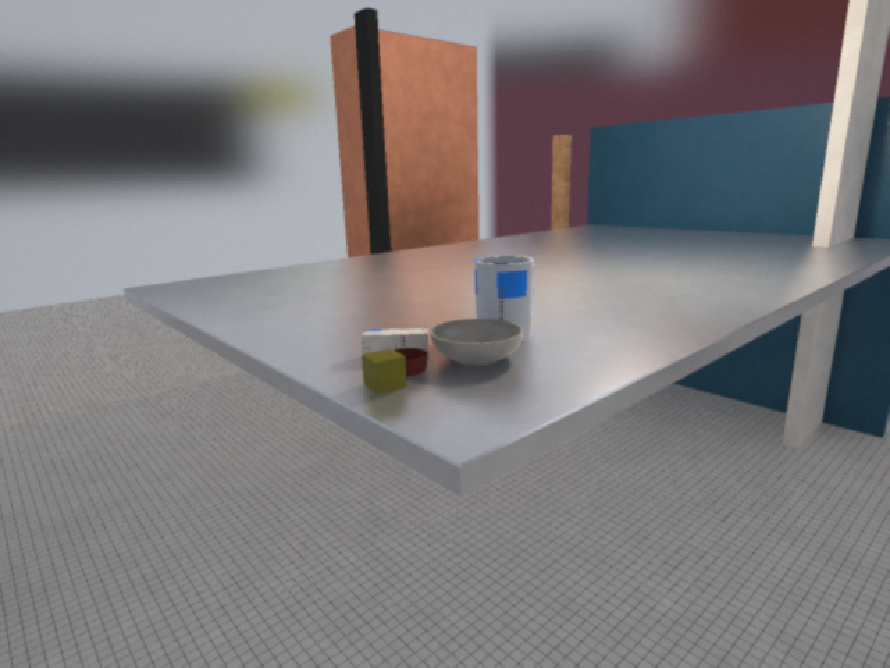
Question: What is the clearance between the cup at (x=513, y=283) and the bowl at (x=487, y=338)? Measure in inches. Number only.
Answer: 0.4

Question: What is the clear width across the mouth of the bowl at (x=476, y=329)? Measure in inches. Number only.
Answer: 4.3

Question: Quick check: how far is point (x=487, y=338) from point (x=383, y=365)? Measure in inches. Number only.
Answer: 7.5

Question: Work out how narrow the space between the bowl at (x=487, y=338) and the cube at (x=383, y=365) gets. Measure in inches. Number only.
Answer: 2.4

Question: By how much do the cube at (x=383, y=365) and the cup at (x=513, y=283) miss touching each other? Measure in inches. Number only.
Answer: 6.9

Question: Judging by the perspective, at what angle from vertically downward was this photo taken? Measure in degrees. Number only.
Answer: 74

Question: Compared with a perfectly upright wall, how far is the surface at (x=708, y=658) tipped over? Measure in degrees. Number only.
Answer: 90

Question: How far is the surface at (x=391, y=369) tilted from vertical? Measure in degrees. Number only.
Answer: 0

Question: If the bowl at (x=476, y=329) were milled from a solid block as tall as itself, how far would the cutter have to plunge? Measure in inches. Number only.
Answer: 1.2

